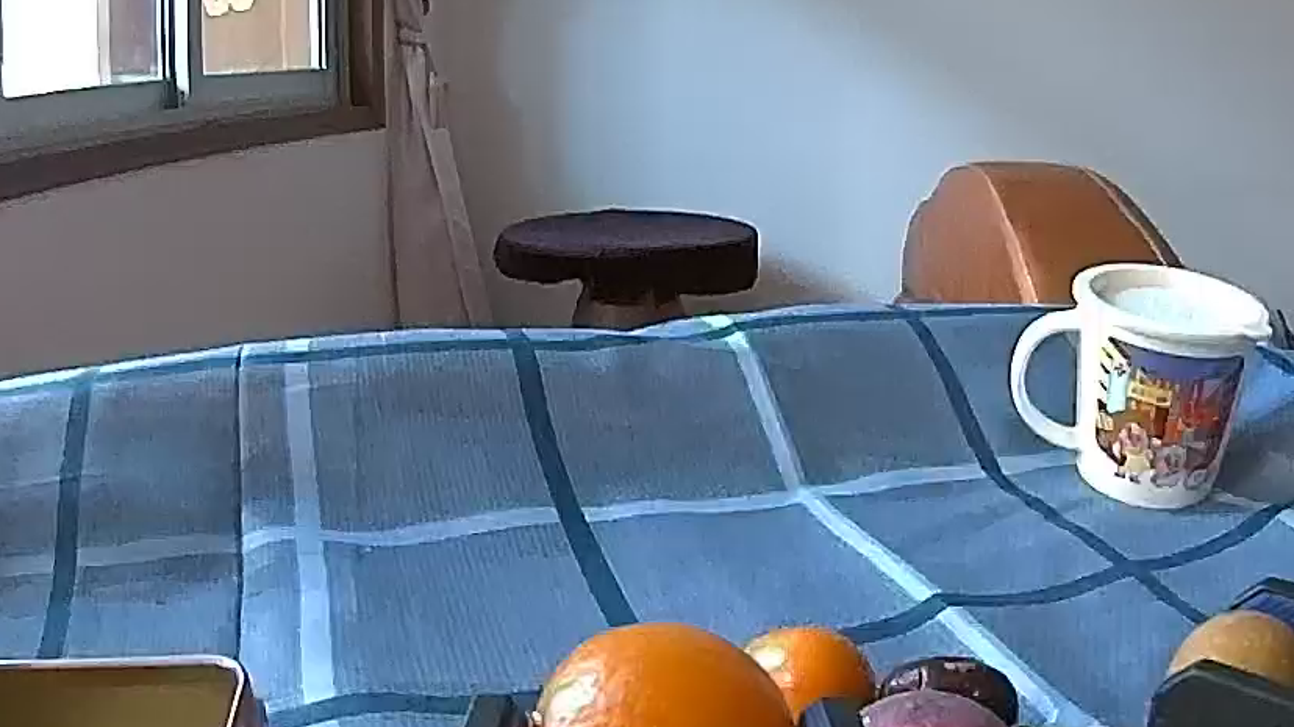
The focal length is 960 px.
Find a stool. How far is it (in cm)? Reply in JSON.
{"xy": [630, 260], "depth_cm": 209.2}
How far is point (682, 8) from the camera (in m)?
2.352
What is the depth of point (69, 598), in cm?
31.4
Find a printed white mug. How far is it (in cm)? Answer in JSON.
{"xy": [1169, 338], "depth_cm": 37.3}
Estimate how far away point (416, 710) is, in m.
0.271
